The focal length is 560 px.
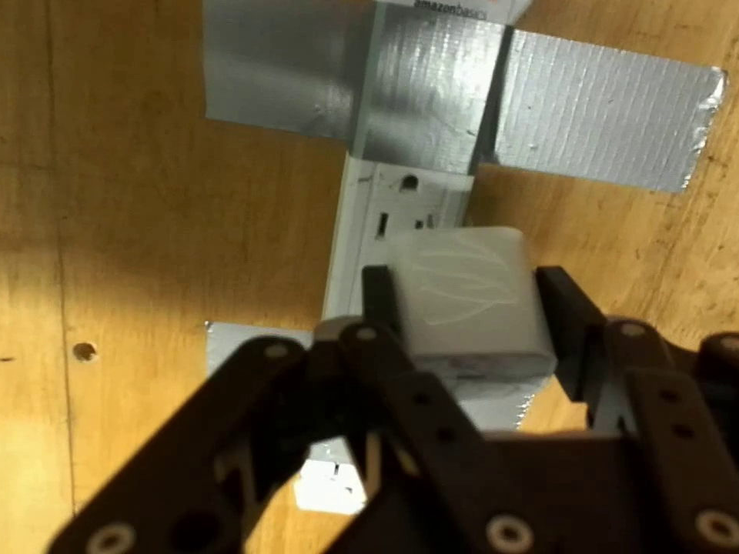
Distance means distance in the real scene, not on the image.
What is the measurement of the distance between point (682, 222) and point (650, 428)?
0.580 ft

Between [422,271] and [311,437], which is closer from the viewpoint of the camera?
[311,437]

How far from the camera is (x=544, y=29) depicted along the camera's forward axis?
19.8cm

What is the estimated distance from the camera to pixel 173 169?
214 millimetres

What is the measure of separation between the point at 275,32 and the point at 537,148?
0.105 m

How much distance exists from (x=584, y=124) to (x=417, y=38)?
0.079m

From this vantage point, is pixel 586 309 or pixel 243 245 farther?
pixel 243 245

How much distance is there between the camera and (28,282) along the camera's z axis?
0.758 feet

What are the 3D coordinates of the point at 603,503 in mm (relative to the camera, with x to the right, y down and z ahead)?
(34, 33, 81)

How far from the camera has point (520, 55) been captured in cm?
20.2

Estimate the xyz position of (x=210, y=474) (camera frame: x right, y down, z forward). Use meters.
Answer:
(-0.023, 0.029, 0.083)

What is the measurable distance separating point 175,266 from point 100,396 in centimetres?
7.6

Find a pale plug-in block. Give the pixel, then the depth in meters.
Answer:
(471,296), 0.155 meters

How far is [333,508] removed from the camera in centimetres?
24.7

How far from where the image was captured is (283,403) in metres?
0.112

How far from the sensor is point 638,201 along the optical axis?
0.746 ft

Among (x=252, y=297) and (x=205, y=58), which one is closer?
(x=205, y=58)

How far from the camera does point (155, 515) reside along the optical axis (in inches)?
2.98
